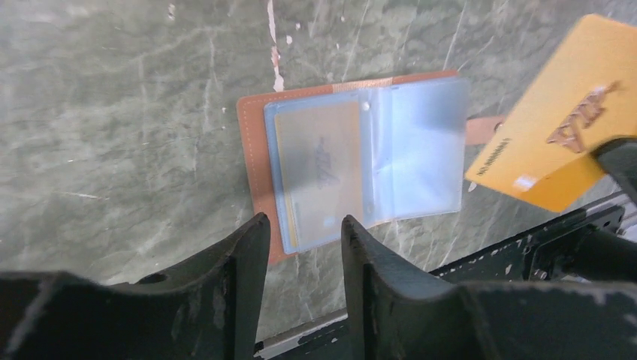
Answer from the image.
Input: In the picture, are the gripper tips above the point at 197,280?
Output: yes
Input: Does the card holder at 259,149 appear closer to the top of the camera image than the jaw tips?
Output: yes
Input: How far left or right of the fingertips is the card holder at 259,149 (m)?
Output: 0.026m to the left
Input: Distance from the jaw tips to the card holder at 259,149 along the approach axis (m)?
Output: 0.046m
